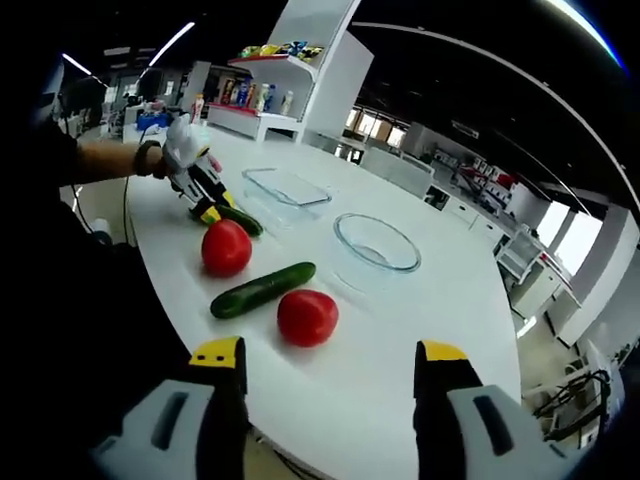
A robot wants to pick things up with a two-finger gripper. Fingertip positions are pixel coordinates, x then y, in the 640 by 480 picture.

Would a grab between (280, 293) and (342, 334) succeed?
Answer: Yes

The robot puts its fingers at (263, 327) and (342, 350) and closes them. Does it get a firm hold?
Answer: No

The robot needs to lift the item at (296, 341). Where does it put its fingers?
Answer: [[268, 318], [342, 322]]

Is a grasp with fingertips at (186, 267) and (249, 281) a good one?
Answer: No

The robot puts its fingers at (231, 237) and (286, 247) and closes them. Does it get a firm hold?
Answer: No

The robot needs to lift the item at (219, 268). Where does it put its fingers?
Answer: [[195, 248], [256, 246]]

